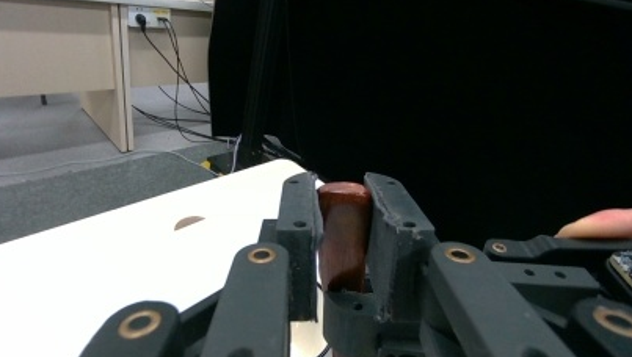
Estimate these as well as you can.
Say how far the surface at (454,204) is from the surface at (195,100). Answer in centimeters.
183.0 centimeters

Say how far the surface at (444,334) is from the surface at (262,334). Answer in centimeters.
3.9 centimeters

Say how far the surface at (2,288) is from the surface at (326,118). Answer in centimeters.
120.4 centimeters

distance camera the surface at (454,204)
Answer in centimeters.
116.0 centimeters or so.

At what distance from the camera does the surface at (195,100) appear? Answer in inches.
90.5 inches or so.

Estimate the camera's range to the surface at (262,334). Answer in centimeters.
I'd estimate 5.0 centimeters.

